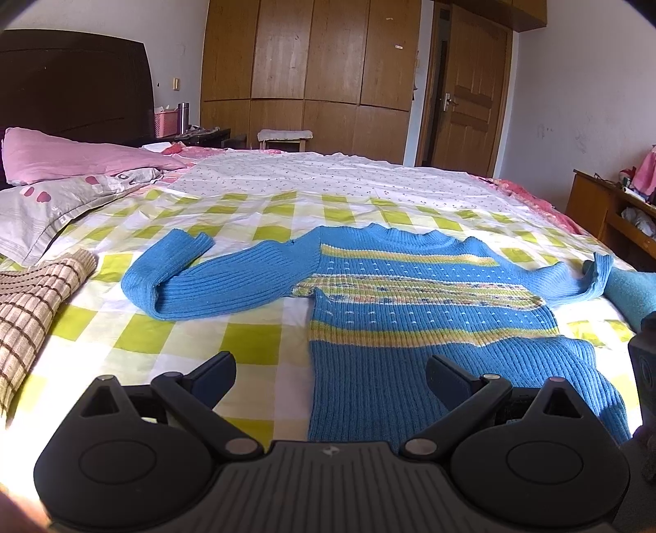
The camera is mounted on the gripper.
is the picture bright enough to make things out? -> yes, it's brightly lit and most things are easy to see.
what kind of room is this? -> it looks like a bedroom, with a big bed and wooden cupboards along the back wall.
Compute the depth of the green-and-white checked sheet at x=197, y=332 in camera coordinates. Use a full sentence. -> The distance from the camera to the green-and-white checked sheet at x=197, y=332 comes out to 27.8 cm.
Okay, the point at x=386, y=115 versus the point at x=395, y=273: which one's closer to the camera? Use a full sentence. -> Checking the point at x=386, y=115 against the point at x=395, y=273, the one with less depth is the point at x=395, y=273.
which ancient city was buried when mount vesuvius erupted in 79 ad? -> pompeii was buried in that eruption, along with nearby towns like herculaneum.
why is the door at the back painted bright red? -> it isn't red, the door at the back is brown wood.
